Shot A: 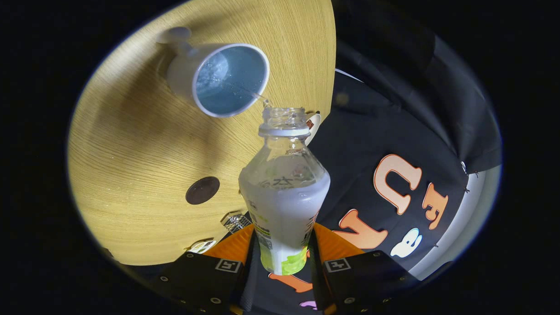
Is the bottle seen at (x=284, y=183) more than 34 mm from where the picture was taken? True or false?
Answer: True.
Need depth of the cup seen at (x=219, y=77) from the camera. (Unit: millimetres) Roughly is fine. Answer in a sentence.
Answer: From the lens, the cup seen at (x=219, y=77) is about 157 mm away.
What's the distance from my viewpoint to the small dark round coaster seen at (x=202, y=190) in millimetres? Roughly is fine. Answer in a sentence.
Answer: In this image, the depth of the small dark round coaster seen at (x=202, y=190) is roughly 352 mm.
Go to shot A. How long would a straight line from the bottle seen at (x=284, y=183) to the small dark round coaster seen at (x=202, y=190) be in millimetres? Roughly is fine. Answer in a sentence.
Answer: The bottle seen at (x=284, y=183) and the small dark round coaster seen at (x=202, y=190) are 354 mm apart.
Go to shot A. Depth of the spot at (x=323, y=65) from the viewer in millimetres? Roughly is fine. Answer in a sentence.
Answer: Along the camera's viewing axis, the spot at (x=323, y=65) is 358 mm out.
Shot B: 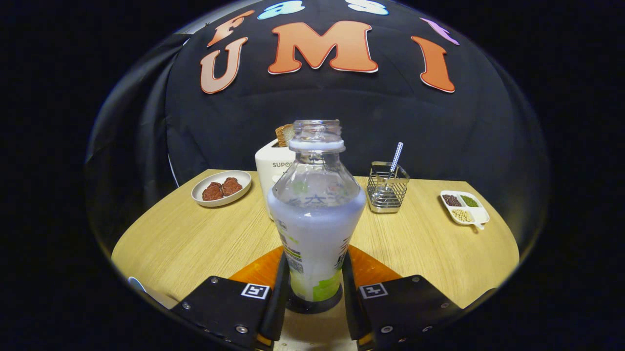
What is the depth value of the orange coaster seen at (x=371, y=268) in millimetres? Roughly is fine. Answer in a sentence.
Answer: From the viewpoint of this photo, the orange coaster seen at (x=371, y=268) is 93 mm away.
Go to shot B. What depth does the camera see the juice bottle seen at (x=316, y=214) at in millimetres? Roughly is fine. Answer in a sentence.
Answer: The camera sees the juice bottle seen at (x=316, y=214) at a depth of 74 mm.
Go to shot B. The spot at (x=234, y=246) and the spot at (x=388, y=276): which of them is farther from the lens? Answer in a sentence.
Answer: Of the spot at (x=234, y=246) and the spot at (x=388, y=276), the one sitting further away is the spot at (x=234, y=246).
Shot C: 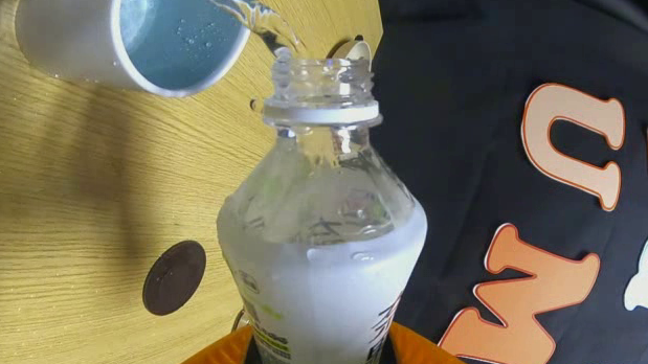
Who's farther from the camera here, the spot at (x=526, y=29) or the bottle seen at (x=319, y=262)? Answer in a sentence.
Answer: Of the spot at (x=526, y=29) and the bottle seen at (x=319, y=262), the one with the larger depth is the spot at (x=526, y=29).
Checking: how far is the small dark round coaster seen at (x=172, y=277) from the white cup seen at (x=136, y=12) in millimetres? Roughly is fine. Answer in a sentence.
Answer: The straight-line distance between the small dark round coaster seen at (x=172, y=277) and the white cup seen at (x=136, y=12) is 317 mm.
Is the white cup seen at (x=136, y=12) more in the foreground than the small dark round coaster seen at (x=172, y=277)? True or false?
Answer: True.
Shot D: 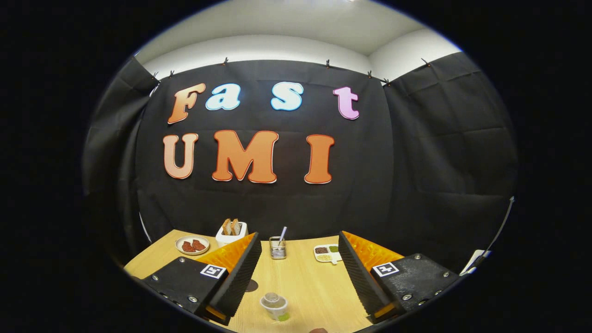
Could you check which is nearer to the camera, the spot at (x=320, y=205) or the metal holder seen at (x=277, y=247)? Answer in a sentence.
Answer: In the depth comparison of the spot at (x=320, y=205) and the metal holder seen at (x=277, y=247), the closer one is the metal holder seen at (x=277, y=247).
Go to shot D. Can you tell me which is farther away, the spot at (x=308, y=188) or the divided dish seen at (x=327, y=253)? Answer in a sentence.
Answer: Of the pair the spot at (x=308, y=188) and the divided dish seen at (x=327, y=253), the one farther out is the spot at (x=308, y=188).
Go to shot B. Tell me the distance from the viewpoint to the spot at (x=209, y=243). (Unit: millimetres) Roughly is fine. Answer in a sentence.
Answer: The camera is separated from the spot at (x=209, y=243) by 231 mm.
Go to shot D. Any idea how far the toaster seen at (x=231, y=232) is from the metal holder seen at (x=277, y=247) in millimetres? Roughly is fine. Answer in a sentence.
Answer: As the crow flies, the toaster seen at (x=231, y=232) to the metal holder seen at (x=277, y=247) is 222 mm.
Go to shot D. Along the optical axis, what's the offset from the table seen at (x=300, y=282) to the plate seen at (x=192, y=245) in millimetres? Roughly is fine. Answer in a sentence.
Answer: Seen from the camera, the plate seen at (x=192, y=245) lies further off than the table seen at (x=300, y=282) by about 129 mm.
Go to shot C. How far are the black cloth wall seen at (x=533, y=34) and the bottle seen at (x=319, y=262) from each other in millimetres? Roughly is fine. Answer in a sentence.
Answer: The straight-line distance between the black cloth wall seen at (x=533, y=34) and the bottle seen at (x=319, y=262) is 968 mm.
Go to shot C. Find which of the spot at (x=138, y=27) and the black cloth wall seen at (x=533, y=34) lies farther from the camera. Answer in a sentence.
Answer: From the camera's viewpoint, the farther of the spot at (x=138, y=27) and the black cloth wall seen at (x=533, y=34) is the black cloth wall seen at (x=533, y=34).
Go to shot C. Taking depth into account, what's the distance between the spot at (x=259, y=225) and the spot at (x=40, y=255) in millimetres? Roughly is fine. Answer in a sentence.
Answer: The segment joining the spot at (x=259, y=225) and the spot at (x=40, y=255) has a length of 196 mm.
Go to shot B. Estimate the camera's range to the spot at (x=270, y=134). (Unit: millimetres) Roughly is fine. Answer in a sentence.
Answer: The photo places the spot at (x=270, y=134) at a depth of 521 mm.
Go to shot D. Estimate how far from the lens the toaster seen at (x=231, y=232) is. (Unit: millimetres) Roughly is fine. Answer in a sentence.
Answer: Seen from the camera, the toaster seen at (x=231, y=232) lies at a depth of 544 mm.
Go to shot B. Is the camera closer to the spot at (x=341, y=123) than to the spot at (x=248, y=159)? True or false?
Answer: True.
